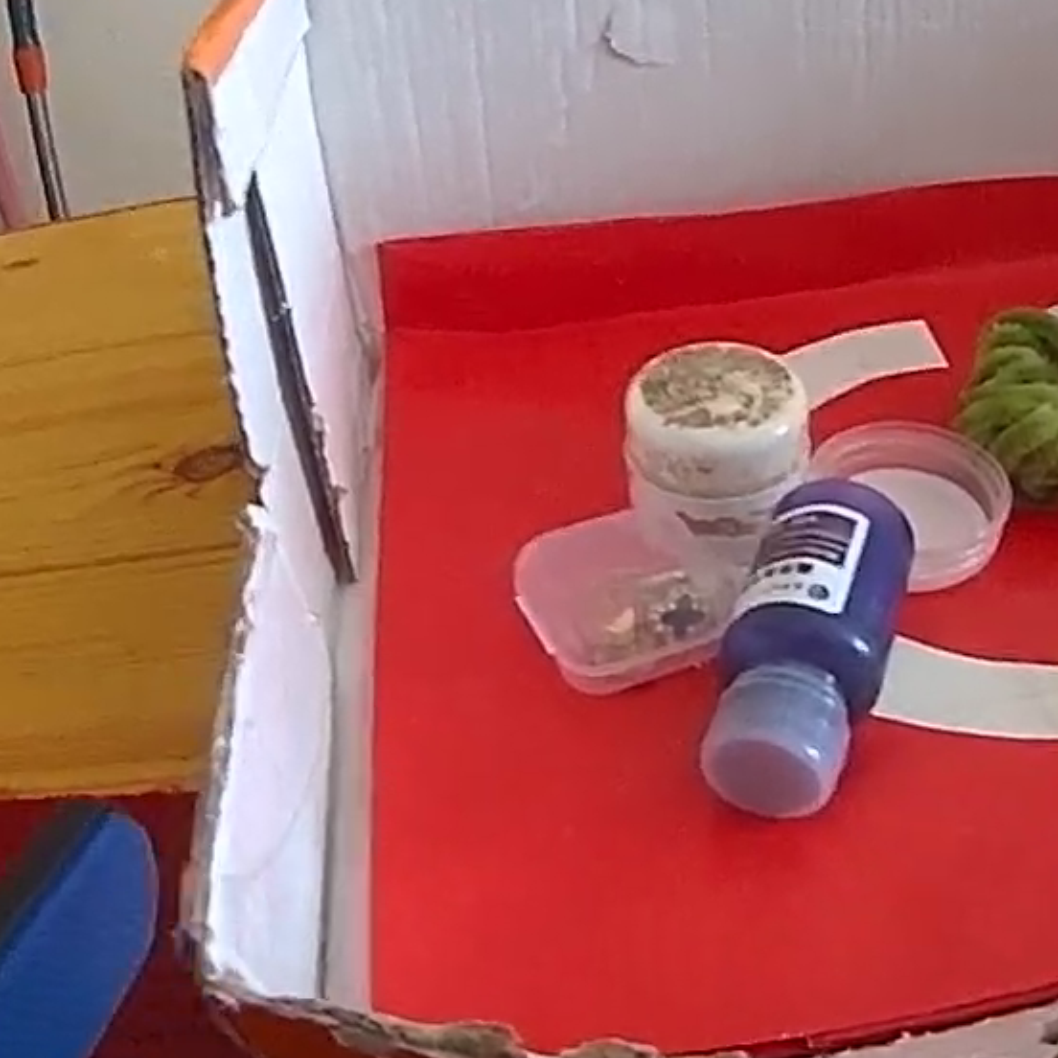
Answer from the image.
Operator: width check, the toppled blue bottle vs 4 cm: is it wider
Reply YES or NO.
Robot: NO.
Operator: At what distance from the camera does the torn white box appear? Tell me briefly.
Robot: I'd say 25.8 cm.
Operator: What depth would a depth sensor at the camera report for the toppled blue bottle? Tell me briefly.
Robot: Looks like 17.4 cm.
